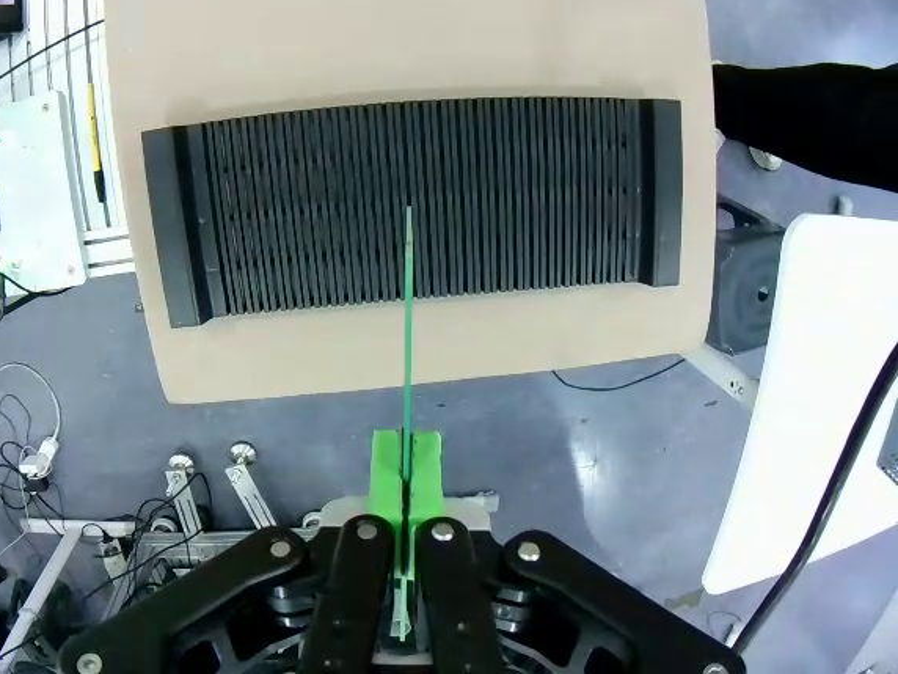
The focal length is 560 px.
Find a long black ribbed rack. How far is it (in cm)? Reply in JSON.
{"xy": [532, 194], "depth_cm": 49.4}
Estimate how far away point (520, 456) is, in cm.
165.3
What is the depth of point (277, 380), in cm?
55.6
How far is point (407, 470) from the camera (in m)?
0.130
